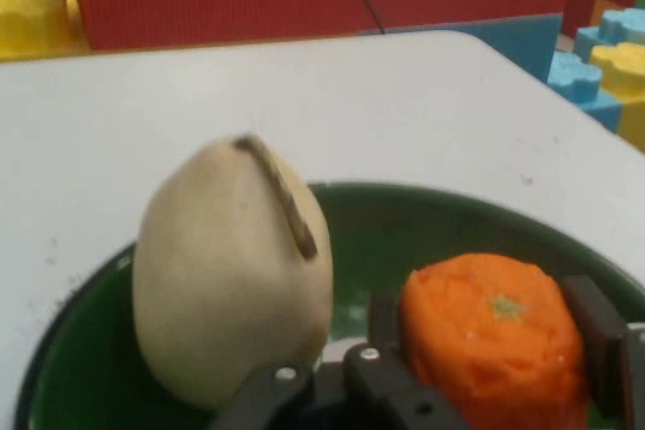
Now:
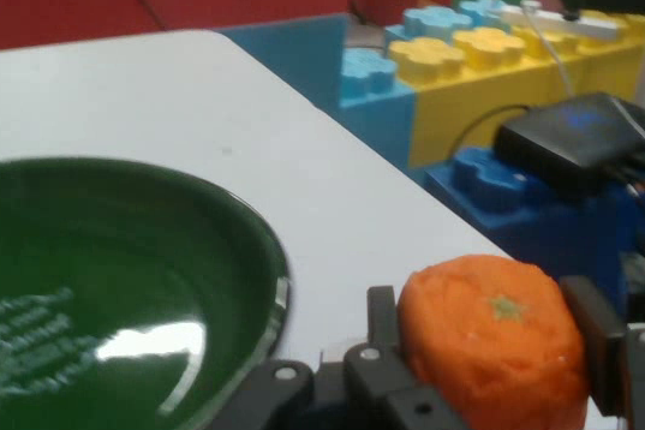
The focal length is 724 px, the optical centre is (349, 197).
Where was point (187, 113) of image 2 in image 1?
[468, 131]
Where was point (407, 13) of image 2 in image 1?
[606, 15]
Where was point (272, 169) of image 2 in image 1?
[585, 208]
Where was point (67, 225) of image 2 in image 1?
[392, 263]
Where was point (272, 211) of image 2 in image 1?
hidden
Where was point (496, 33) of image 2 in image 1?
out of view
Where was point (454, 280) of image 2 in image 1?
moved
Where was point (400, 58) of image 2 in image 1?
[605, 65]
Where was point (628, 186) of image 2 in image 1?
out of view
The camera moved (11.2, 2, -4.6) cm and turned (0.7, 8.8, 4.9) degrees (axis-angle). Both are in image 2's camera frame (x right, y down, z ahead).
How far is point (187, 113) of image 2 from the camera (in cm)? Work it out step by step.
Same point in image 1: (468, 131)
Lens distortion: small
With the camera's turn undone = (468, 131) rotated by (-0.7, -8.8, -4.9) degrees = (350, 136)
Shift in x = 350 - 187 = 163 px
Pixels from centre = 350 - 349 = 1 px
Depth = (focal length × move right - pixels from centre × move ahead) / shift = (724 × 11.2 - 1 × (-4.6)) / 163 = (8108.8 - (-4.6)) / 163 = 8113.4 / 163 = 49.8 cm
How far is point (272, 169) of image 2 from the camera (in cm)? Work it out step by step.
Same point in image 1: (585, 208)
Lens distortion: small
With the camera's turn undone = (585, 208) rotated by (-0.7, -8.8, -4.9) degrees = (468, 201)
Shift in x = 468 - 272 = 196 px
Pixels from centre = 468 - 349 = 119 px
Depth = (focal length × move right - pixels from centre × move ahead) / shift = (724 × 11.2 - 119 × (-4.6)) / 196 = (8108.8 - (-547.4)) / 196 = 8656.2 / 196 = 44.2 cm
